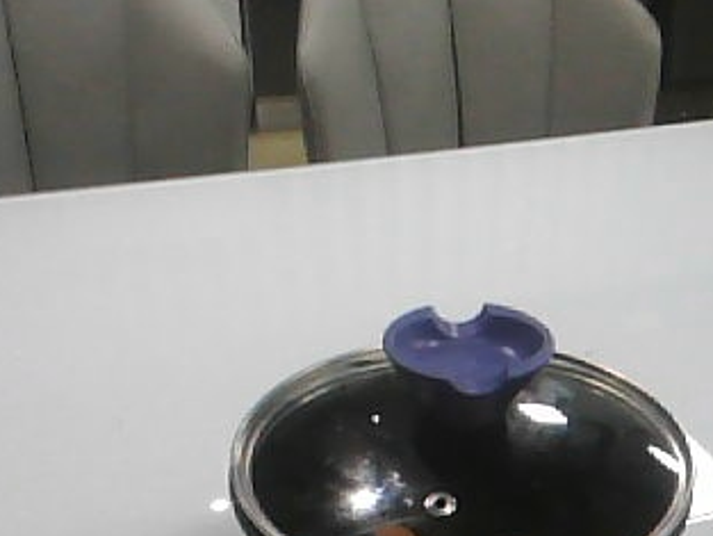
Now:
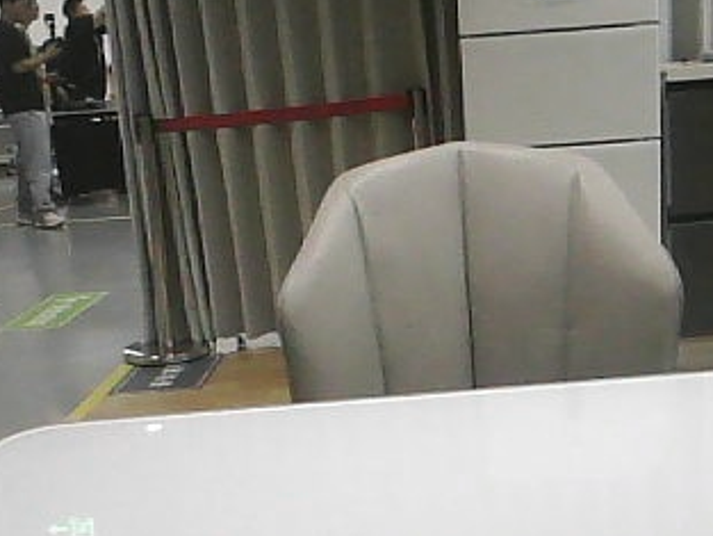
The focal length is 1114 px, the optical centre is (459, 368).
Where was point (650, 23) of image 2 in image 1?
out of view
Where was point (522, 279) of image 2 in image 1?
[77, 55]
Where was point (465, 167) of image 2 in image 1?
out of view
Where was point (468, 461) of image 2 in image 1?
[19, 284]
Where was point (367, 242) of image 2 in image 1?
out of view
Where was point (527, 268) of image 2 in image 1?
[81, 42]
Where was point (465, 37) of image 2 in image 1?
out of view
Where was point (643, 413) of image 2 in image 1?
[207, 221]
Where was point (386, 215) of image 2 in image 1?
out of view
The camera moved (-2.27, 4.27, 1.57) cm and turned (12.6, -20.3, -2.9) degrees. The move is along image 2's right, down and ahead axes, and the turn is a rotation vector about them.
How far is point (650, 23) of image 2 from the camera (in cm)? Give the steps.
In image 1: out of view, so can't triangulate
Depth by eye: about 306.5 cm
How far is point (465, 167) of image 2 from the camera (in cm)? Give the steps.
In image 1: out of view, so can't triangulate
Depth by eye: about 141.8 cm
